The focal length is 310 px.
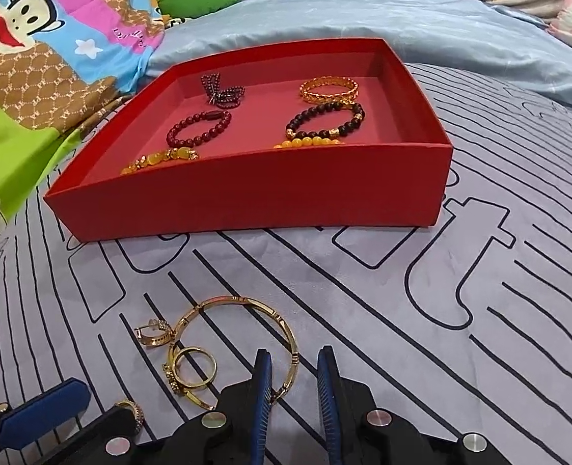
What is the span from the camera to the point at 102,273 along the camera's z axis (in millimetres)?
177

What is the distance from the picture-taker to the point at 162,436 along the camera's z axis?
10.7 centimetres

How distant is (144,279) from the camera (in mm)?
167

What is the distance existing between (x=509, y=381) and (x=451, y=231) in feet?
0.28

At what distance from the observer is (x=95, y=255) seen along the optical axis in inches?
7.47

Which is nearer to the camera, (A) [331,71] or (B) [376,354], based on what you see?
(B) [376,354]

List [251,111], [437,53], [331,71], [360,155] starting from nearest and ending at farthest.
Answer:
[360,155], [251,111], [331,71], [437,53]

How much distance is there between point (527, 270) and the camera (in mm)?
129

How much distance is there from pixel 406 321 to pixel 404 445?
0.07 m

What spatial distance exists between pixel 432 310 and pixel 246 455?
0.10m

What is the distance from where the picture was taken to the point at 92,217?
0.583 feet

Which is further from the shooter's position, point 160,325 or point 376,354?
point 160,325

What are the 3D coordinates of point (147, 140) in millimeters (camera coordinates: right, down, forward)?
(-137, -97, 288)

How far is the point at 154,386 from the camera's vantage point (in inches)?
4.88

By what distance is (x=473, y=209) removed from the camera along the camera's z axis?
163 mm

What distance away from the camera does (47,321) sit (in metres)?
0.16

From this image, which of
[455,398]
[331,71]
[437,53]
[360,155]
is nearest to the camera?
[455,398]

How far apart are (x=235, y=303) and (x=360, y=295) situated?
5.9 cm

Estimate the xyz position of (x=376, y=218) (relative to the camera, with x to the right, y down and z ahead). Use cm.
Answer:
(4.6, -0.8, 15.6)

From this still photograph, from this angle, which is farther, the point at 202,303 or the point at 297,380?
the point at 202,303

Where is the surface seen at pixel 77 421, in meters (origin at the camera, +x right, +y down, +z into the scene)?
(-0.109, 0.091, 0.113)

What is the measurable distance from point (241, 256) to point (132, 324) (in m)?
0.07

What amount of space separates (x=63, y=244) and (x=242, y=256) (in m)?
0.16
